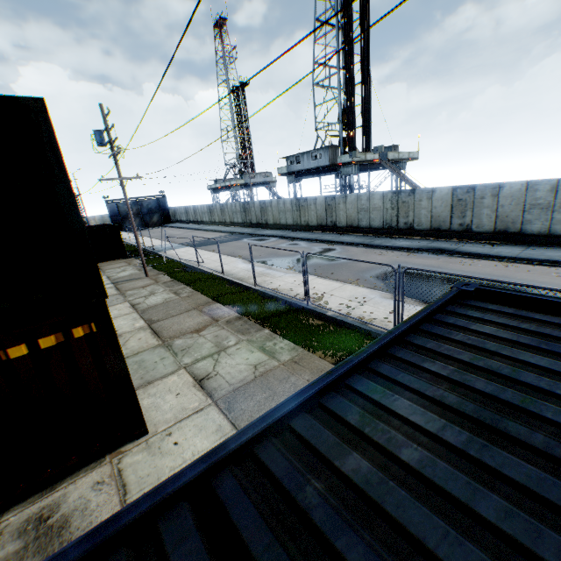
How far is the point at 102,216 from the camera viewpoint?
172 feet

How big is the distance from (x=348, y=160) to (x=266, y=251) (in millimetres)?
14119

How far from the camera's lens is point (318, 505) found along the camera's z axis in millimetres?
1425

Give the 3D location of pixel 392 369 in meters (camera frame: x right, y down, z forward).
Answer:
(0.94, 0.75, 2.36)

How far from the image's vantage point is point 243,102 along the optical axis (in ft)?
185

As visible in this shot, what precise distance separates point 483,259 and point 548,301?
1416 centimetres

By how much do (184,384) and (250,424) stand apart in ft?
19.8

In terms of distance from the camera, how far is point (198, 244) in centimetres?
3041

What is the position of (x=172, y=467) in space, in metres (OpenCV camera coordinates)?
(-1.91, 3.31, 4.96)

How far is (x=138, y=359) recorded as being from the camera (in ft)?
28.1

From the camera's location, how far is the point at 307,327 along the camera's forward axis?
31.2 feet

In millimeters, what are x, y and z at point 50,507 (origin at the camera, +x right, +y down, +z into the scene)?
(-3704, 3662, 4516)

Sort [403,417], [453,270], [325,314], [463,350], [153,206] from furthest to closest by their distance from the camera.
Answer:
[153,206] → [453,270] → [325,314] → [463,350] → [403,417]

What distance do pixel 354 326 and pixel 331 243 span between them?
48.0ft

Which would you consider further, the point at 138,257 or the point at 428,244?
the point at 138,257

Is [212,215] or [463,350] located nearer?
[463,350]

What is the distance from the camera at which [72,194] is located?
427 cm

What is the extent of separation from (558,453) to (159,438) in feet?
20.0

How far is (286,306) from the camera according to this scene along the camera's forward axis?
37.0 feet

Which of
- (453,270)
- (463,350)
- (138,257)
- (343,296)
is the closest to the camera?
(463,350)

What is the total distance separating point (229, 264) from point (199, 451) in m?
14.7

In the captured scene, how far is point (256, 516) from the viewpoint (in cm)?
141

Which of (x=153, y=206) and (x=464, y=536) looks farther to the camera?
(x=153, y=206)
